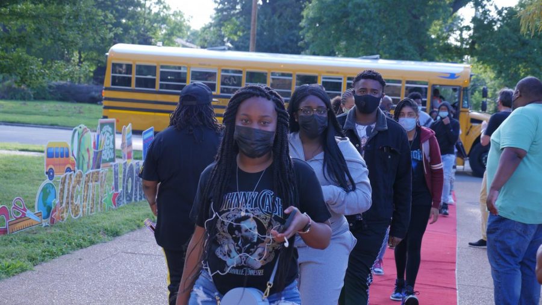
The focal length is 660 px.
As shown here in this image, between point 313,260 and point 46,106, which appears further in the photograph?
point 46,106

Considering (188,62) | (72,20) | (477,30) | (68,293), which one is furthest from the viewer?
(477,30)

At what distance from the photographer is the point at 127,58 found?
1964cm

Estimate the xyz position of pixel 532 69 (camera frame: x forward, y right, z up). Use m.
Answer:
(24.55, 9.72, 3.10)

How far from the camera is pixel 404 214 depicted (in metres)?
4.92

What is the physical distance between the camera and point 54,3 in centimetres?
1087

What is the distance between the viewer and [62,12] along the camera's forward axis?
427 inches

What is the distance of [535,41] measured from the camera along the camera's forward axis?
24109 mm

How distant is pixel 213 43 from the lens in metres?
46.4

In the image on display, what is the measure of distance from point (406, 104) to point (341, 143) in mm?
2524

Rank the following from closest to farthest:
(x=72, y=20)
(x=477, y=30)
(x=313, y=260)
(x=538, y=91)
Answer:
1. (x=313, y=260)
2. (x=538, y=91)
3. (x=72, y=20)
4. (x=477, y=30)

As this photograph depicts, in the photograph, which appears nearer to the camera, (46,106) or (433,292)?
(433,292)

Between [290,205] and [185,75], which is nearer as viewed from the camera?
[290,205]

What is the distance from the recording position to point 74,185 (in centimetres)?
841

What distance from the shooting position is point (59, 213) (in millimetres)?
8141

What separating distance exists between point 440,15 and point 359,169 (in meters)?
23.6

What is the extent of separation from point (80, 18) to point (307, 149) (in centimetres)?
849

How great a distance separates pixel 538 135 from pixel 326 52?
23.6 metres

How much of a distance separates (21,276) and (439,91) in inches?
576

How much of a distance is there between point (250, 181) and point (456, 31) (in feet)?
86.8

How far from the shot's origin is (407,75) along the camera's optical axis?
18562 mm

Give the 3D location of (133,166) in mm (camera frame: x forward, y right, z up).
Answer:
(10211, -2121, -210)

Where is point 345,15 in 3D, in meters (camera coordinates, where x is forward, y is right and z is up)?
(27.23, 3.10, 5.63)
